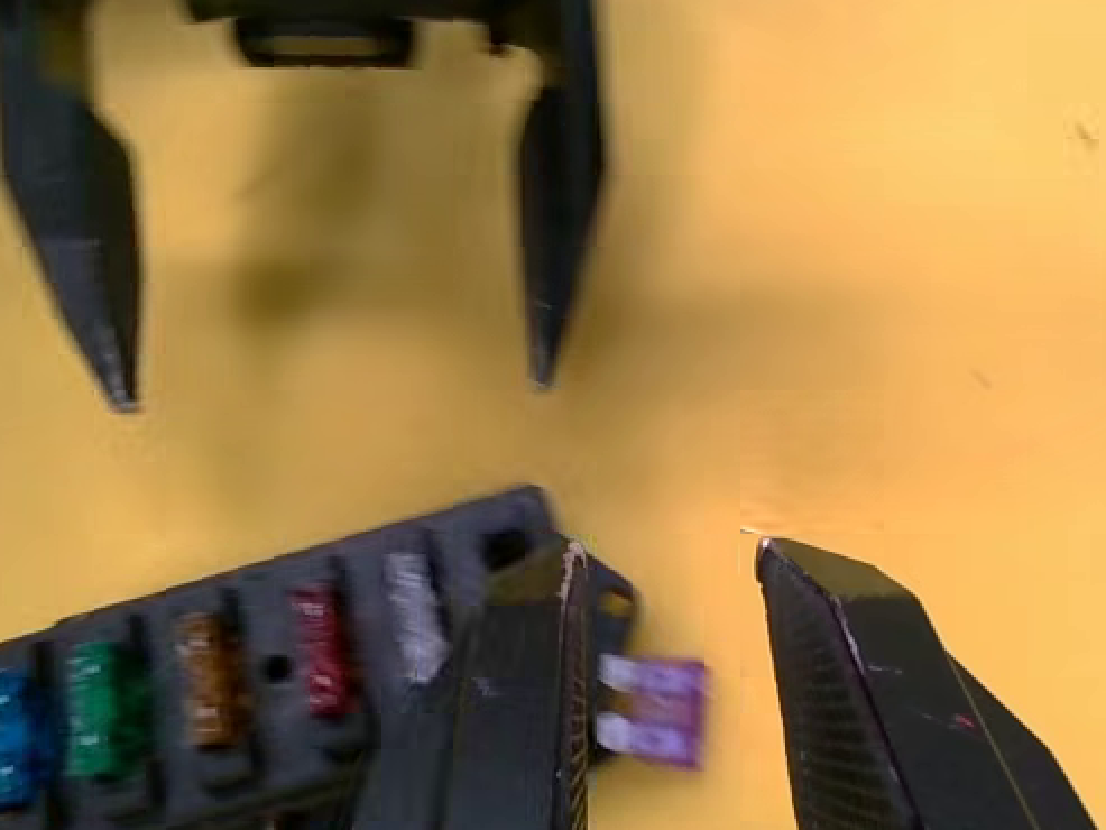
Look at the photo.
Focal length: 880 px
Depth reading at the red fuse at x=315, y=604?
Options: 0.324 meters | 0.152 meters
Answer: 0.152 meters
how far apart the red fuse at x=315, y=604 and the purple small fuse at x=653, y=698
Options: 0.116 meters | 0.061 meters
Answer: 0.061 meters
Judging by the image, how wide do you think the purple small fuse at x=653, y=698 is?
Answer: 0.018 meters
the depth at the purple small fuse at x=653, y=698?
Options: 0.146 meters | 0.282 meters
Answer: 0.146 meters
